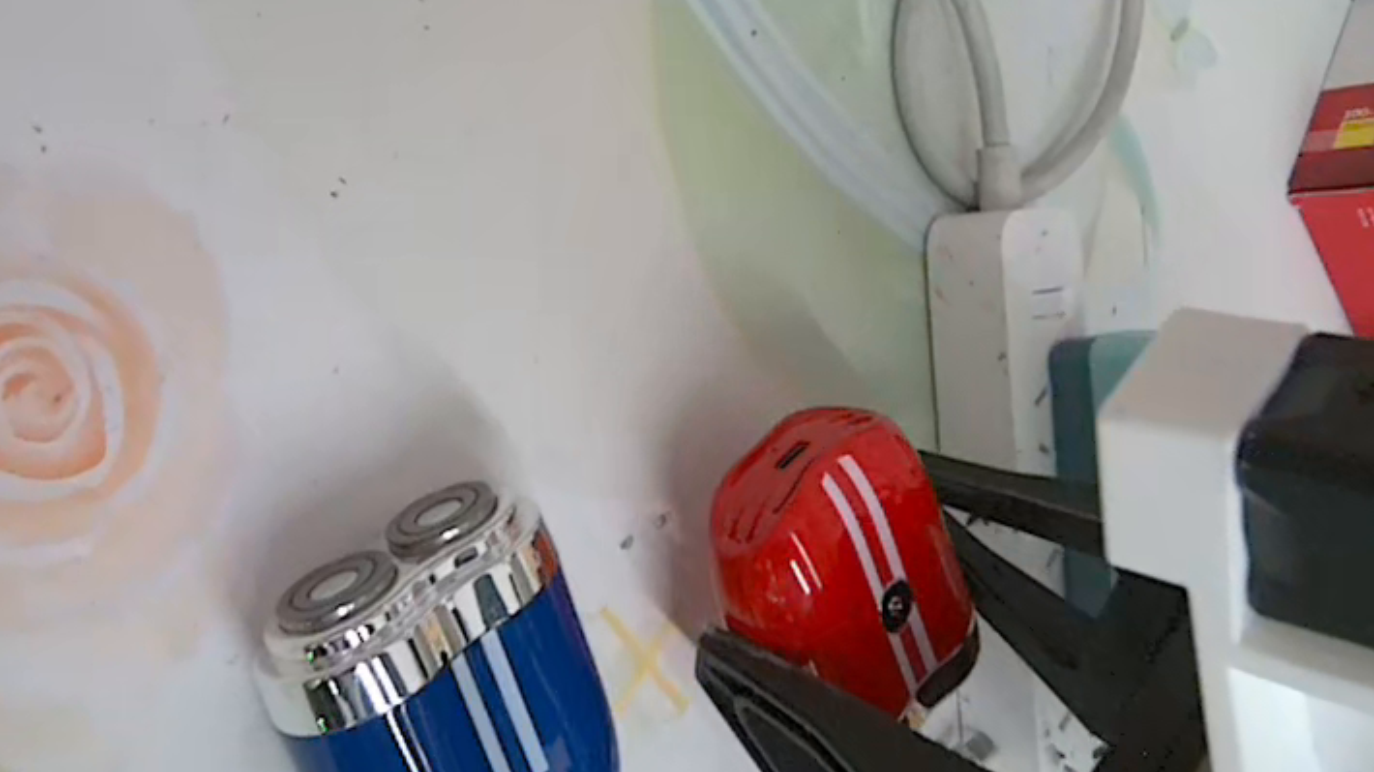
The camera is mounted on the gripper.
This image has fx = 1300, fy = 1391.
For a 5 centimeters opening, is the red shaver seen at (836, 542) narrow enough? Format: JSON -> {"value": false}
Which is at less depth: the white power strip seen at (997, 320) or the red shaver seen at (836, 542)? Format: JSON -> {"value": "red shaver"}
So how far is the white power strip seen at (997, 320) from the red shaver seen at (836, 542) in cm? Format: JSON -> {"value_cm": 10}
